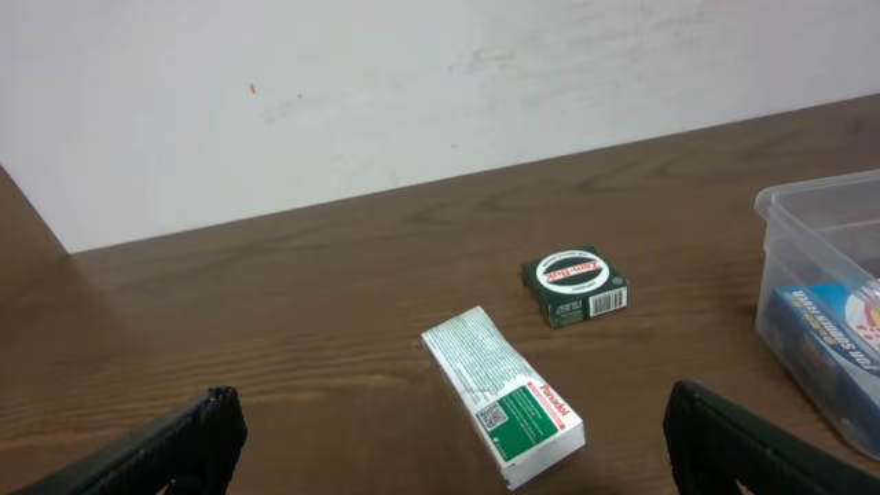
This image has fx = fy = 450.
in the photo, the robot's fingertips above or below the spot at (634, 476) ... above
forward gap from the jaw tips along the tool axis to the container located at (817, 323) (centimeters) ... 12.8
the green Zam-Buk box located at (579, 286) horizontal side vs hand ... right
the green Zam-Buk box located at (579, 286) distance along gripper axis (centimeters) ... 21.8
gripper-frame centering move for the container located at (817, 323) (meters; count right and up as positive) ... 0.205, -0.071
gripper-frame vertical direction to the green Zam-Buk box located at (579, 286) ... down
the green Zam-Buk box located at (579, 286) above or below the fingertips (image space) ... above
